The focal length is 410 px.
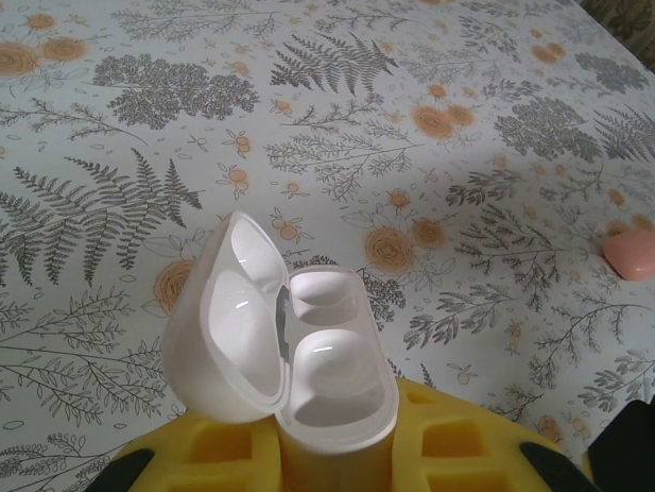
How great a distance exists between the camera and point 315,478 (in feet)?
0.215

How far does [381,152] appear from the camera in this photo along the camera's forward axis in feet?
1.223

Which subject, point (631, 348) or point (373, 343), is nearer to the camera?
point (373, 343)

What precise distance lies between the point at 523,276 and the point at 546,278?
0.023 metres

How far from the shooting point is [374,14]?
504 mm

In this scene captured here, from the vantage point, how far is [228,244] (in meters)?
0.085

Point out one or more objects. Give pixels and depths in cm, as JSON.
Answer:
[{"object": "charging case", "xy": [330, 385], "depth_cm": 7.5}]

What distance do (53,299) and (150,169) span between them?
0.361 ft

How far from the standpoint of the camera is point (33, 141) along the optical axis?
11.17 inches

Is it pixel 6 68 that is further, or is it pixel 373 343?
pixel 6 68

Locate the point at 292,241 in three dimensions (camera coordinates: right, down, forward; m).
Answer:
(-0.025, -0.003, 0.297)

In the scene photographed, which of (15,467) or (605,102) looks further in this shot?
(605,102)

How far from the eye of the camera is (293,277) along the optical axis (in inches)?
4.12

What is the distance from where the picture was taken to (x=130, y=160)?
0.972 feet

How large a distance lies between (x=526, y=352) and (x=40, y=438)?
0.302 m

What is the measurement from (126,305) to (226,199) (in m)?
0.101

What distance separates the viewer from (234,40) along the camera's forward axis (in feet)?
1.321

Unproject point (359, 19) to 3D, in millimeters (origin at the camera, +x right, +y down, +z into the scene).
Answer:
(38, -267, 487)
